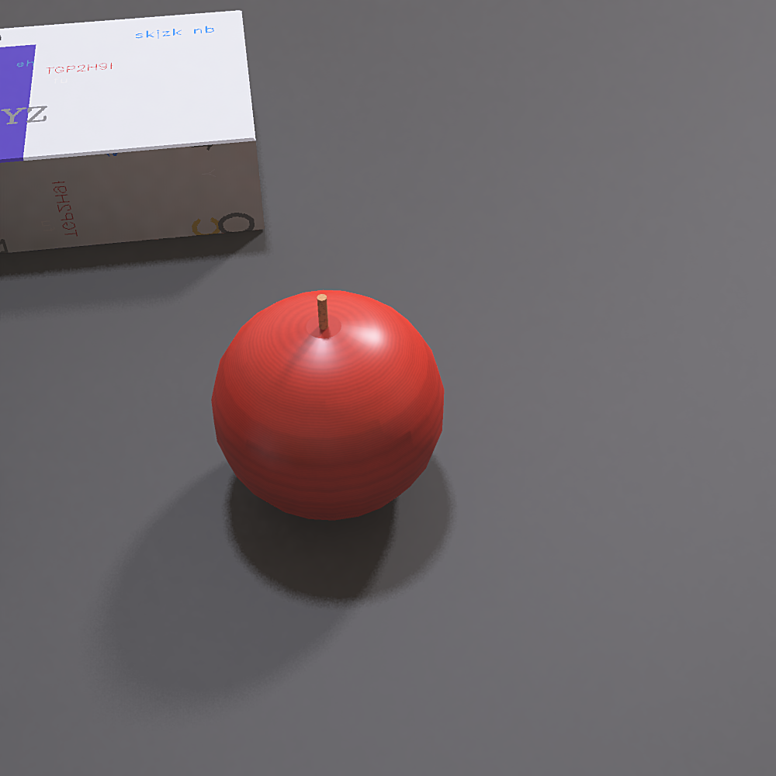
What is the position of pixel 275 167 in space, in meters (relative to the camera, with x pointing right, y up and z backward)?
(-0.043, 0.084, -0.475)

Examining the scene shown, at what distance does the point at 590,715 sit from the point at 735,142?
0.26 m

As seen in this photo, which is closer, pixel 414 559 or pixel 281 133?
pixel 414 559

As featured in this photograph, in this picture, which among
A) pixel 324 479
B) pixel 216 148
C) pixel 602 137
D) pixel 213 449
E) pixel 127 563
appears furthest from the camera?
pixel 602 137

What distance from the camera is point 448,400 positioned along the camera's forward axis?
38.9cm

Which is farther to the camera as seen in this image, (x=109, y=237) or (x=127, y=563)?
(x=109, y=237)

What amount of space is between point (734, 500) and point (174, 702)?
0.549ft

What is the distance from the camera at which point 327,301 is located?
335 mm

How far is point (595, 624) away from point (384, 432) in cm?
7.7

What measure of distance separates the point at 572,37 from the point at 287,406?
0.29m

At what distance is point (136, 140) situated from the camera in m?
0.42

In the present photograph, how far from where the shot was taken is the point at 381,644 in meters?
0.33

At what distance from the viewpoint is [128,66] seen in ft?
1.48

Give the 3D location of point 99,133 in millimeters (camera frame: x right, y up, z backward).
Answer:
(-98, 86, -423)

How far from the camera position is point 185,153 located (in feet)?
1.38

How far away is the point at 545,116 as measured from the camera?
497mm

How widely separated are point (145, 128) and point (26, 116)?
4.3cm

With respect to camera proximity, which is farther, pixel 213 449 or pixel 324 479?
pixel 213 449

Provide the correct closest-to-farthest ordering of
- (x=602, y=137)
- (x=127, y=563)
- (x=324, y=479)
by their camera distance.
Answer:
(x=324, y=479), (x=127, y=563), (x=602, y=137)

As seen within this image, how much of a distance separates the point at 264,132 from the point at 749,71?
0.20m

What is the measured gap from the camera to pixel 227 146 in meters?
0.42

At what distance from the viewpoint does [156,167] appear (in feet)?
1.39

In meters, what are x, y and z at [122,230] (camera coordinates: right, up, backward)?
(-0.093, 0.056, -0.439)
